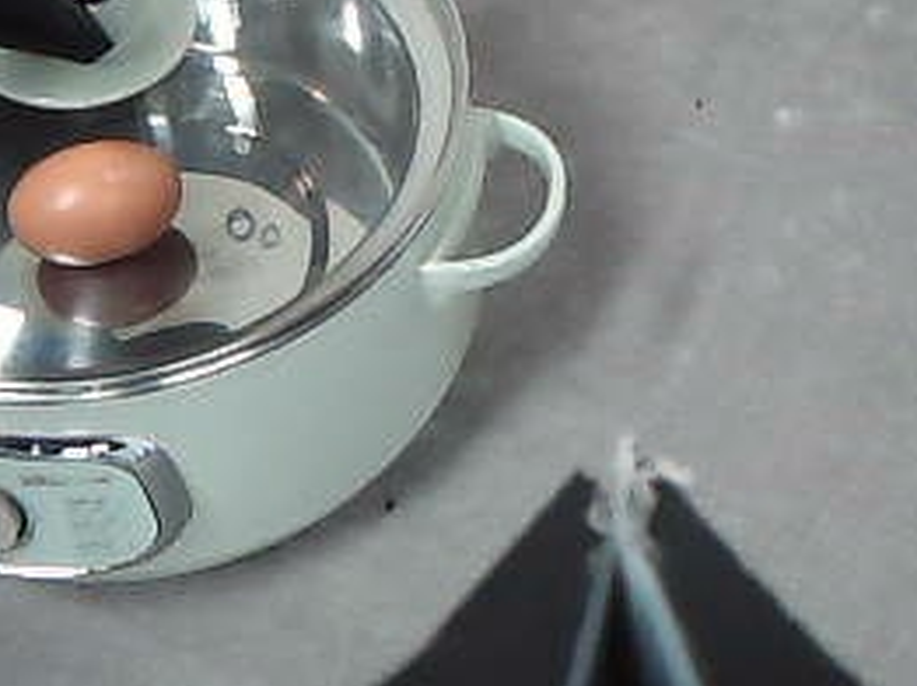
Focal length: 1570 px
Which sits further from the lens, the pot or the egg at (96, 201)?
egg

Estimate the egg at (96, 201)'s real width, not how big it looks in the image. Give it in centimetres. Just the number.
5.6

